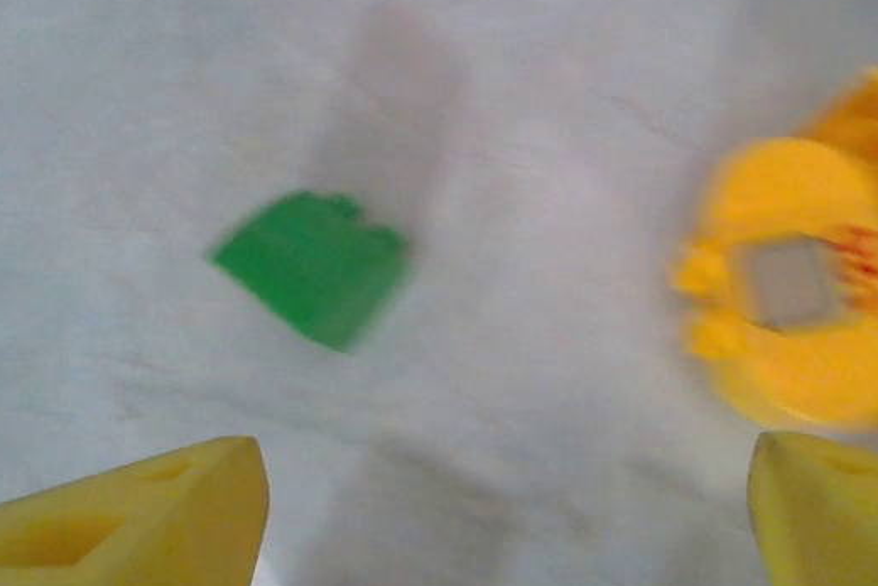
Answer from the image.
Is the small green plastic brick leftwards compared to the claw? yes
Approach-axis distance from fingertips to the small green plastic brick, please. 0.066 m
